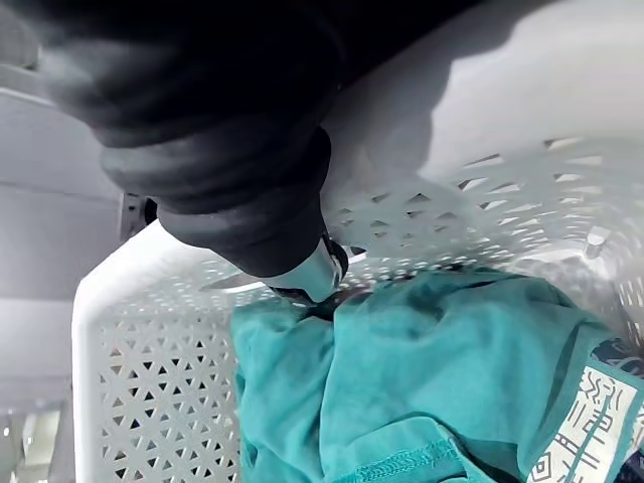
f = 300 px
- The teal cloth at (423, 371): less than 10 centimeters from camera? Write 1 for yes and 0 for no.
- 0
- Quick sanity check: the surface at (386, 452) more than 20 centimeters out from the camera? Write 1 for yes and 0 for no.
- 0
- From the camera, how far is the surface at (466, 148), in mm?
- around 67 millimeters
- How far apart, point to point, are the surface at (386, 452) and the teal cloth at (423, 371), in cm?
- around 4.1 centimeters
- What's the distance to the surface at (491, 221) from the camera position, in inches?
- around 4.3 inches
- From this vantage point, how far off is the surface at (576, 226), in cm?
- around 12.5 centimeters
